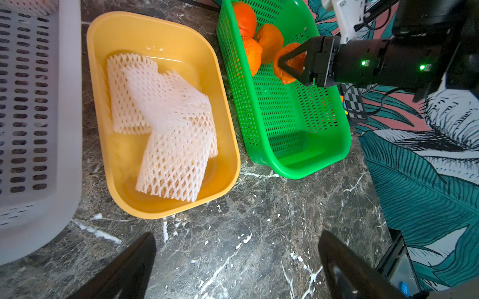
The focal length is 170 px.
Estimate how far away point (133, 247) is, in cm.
8.0
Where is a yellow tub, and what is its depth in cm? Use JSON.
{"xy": [165, 33], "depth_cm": 25.3}
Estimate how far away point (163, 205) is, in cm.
19.8
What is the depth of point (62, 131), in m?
0.130
